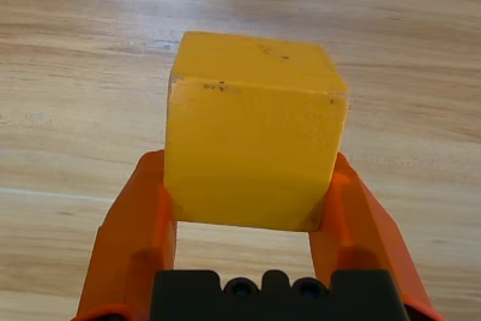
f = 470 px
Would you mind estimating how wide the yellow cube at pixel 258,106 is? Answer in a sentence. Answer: The estimated width of the yellow cube at pixel 258,106 is 43 mm.
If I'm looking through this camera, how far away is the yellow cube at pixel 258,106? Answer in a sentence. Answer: The distance between the lens and the yellow cube at pixel 258,106 is 112 mm.
